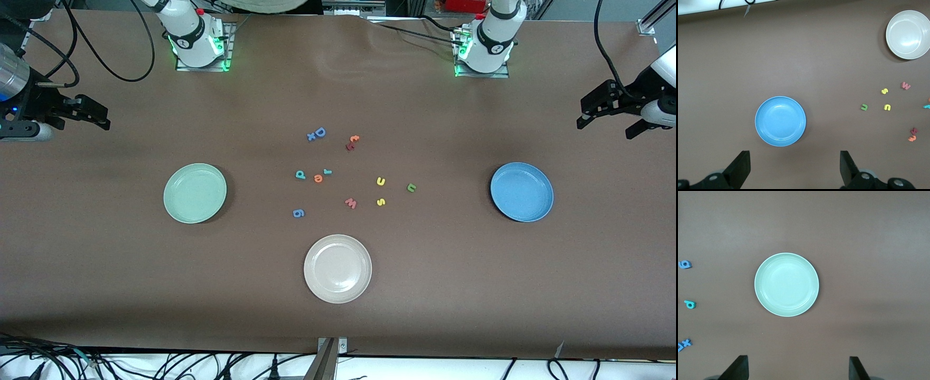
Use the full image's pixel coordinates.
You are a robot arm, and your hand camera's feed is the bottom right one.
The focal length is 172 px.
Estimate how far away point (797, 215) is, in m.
0.510
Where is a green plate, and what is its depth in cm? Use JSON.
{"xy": [787, 284], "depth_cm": 54.8}
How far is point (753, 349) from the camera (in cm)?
60.0
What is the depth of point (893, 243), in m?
0.528
